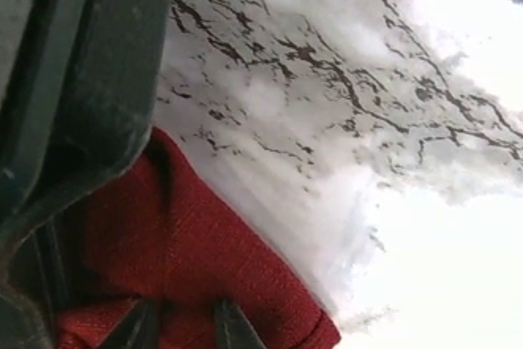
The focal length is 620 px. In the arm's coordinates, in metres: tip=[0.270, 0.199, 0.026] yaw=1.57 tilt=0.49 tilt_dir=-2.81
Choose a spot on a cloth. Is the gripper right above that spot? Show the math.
Cloth: at (160, 237)
Going straight down, the gripper lands at: (186, 310)
Gap right in the picture ≈ -0.005 m
Gap up in the picture ≈ 0.019 m
Picture right, in the arm's axes = (cos(yaw), sin(yaw)) = (cos(1.57), sin(1.57)) = (0.001, 1.000)
Picture up, in the arm's axes = (-sin(yaw), cos(yaw)) = (-1.000, 0.001)
Move = gap right · picture right + gap up · picture up = -0.005 · (0.001, 1.000) + 0.019 · (-1.000, 0.001) = (-0.019, -0.005) m
Target = tip + move = (0.270, 0.199) + (-0.019, -0.005) = (0.251, 0.194) m
Length of the move = √((-0.019)² + (-0.005)²) = 0.01965 m
Lined up (within 0.02 m)? 0.01965 < 0.02, so yes
